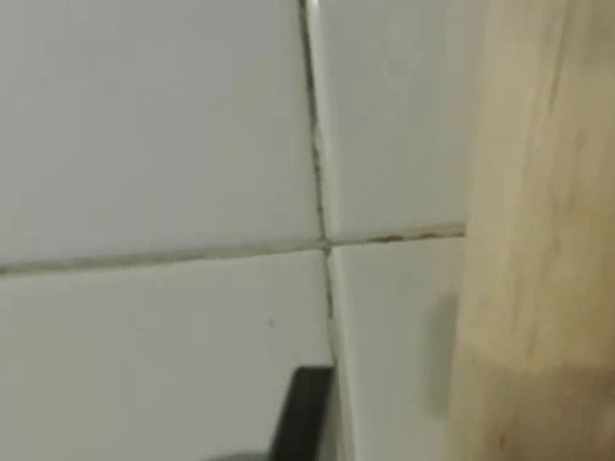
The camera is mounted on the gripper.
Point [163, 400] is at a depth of 8.4 in.
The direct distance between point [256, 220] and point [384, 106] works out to 1.5 in.
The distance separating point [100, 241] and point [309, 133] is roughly 2.1 in.
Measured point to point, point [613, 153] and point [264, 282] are 3.6 in apart.
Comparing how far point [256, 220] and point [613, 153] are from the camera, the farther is point [256, 220].
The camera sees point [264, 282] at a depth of 8.2 in.
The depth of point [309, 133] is 7.9 in.
